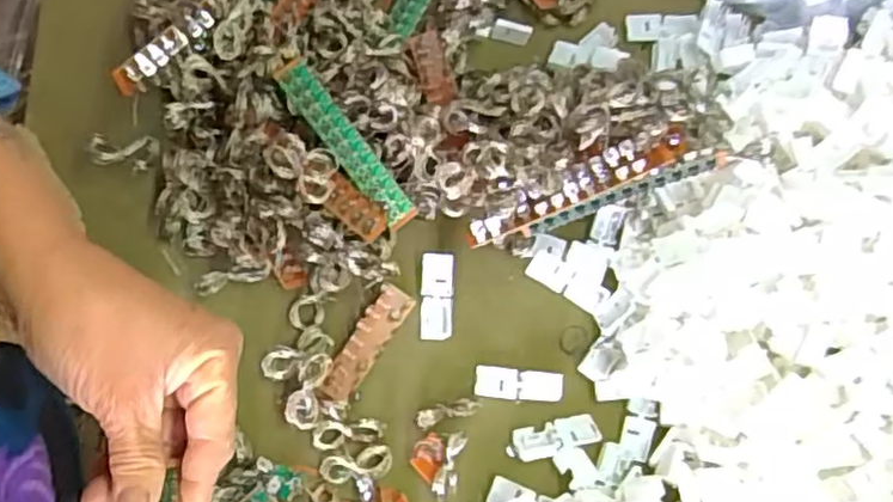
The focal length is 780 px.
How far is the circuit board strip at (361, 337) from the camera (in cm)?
49.9
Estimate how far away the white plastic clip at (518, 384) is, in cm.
50.5
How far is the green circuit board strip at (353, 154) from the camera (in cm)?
50.7
